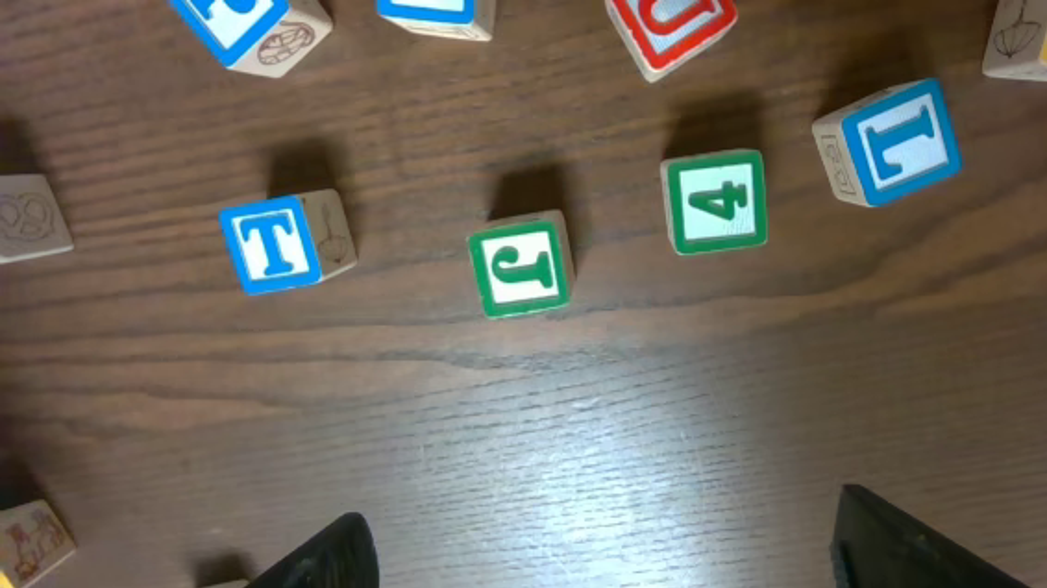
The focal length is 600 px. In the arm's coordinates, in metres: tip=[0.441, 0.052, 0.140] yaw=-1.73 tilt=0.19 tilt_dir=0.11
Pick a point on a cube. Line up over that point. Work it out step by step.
Cube: at (289, 241)
Spot straight below the gripper: (607, 328)
Offset right in the image: about -0.107 m
Offset up in the image: about 0.037 m
Image right, in the arm's axes = (cos(yaw), sin(yaw)) = (cos(-1.73), sin(-1.73)) = (-0.159, -0.987)
Image up, in the arm's axes = (-sin(yaw), cos(yaw)) = (0.987, -0.159)
Move = offset right * image right + offset up * image up = -0.107 * (-0.159, -0.987) + 0.037 * (0.987, -0.159) = (0.054, 0.100) m
Target = tip + move = (0.441, 0.052) + (0.054, 0.100) = (0.495, 0.152) m
Length of the move = sqrt(0.054^2 + 0.100^2) = 0.114 m
Lined up already (within 0.02 m)? 0.114 >= 0.02, so no
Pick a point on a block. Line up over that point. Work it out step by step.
Block: at (885, 139)
Spot straight below the gripper: (607, 328)
Offset right in the image: about 0.084 m
Offset up in the image: about 0.069 m
Image right, in the arm's axes = (cos(yaw), sin(yaw)) = (cos(-1.73), sin(-1.73)) = (-0.159, -0.987)
Image up, in the arm's axes = (-sin(yaw), cos(yaw)) = (0.987, -0.159)
Move = offset right * image right + offset up * image up = 0.084 * (-0.159, -0.987) + 0.069 * (0.987, -0.159) = (0.055, -0.094) m
Target = tip + move = (0.441, 0.052) + (0.055, -0.094) = (0.496, -0.042) m
Length of the move = sqrt(0.055^2 + (-0.094)^2) = 0.109 m
Lined up already (within 0.02 m)? 0.109 >= 0.02, so no
